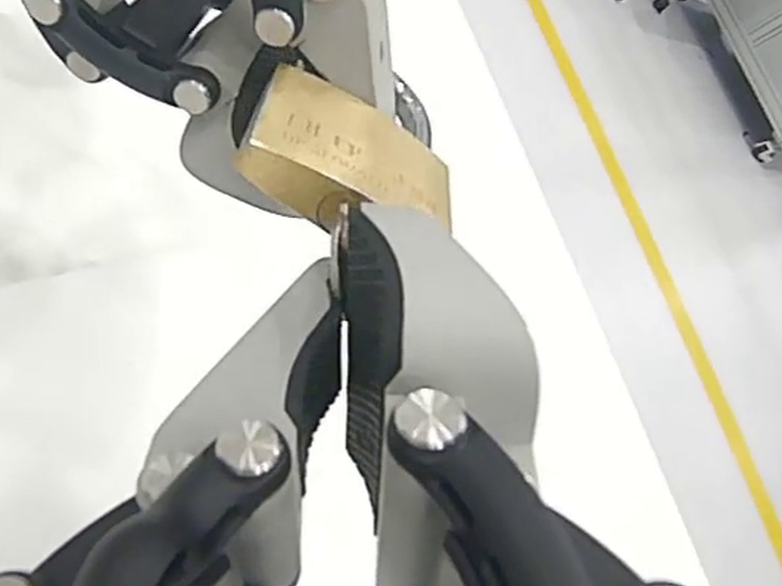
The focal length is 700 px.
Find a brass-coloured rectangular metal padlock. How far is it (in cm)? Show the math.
Position in the image: (317, 145)
Opposite edges: (324, 225), (381, 111)
Apparent span = sqrt((381 - 324)**2 + (225 - 111)**2) = 127 px
Real span ~ 2.8 cm
Distance = focal length * real span / apparent span = 700 * 2.8 / 127 = 15.4 cm
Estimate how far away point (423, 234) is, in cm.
10.8
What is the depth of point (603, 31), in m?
2.462
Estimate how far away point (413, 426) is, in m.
0.086
